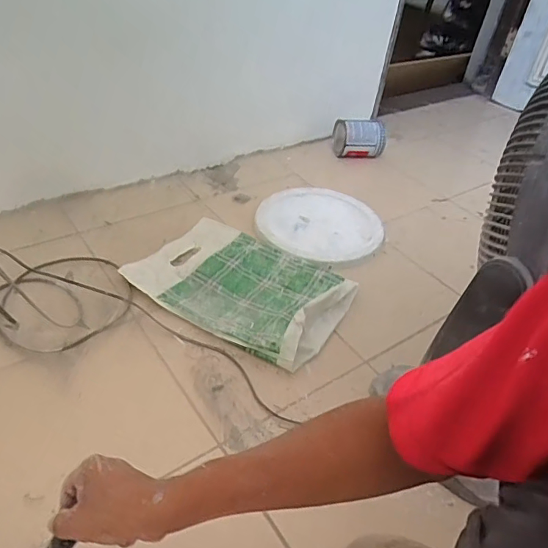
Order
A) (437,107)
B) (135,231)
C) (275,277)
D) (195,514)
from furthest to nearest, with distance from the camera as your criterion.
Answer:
(437,107) > (135,231) > (275,277) > (195,514)

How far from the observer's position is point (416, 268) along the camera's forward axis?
3.667 feet

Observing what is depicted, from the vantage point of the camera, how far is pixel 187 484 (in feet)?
1.43

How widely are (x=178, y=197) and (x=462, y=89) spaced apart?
1.48 metres

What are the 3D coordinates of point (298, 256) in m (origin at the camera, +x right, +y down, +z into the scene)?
(0.053, -0.038, 1.069)

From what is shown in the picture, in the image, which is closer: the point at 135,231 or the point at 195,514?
the point at 195,514

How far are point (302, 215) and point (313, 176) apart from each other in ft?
0.96

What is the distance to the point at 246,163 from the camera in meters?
1.41

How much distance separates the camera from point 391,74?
1.95 meters

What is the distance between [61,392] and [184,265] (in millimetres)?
363

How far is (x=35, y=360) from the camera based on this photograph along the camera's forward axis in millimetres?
778

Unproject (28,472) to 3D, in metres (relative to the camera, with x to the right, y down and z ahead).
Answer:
(-0.336, 0.271, 0.666)

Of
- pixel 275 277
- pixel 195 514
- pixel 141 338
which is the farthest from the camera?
pixel 275 277

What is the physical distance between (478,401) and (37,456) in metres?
0.62

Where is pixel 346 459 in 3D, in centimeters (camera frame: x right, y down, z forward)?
(6.1, 15.5, 40.7)

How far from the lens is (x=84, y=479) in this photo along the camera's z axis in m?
0.46

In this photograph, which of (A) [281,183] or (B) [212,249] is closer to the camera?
(B) [212,249]

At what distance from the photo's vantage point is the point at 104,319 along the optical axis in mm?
880

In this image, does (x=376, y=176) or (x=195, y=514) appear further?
(x=376, y=176)

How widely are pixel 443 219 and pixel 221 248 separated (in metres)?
0.61

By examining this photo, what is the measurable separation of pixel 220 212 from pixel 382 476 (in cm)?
92.0

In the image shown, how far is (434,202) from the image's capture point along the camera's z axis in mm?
1356

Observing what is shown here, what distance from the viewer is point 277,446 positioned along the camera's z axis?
429 mm
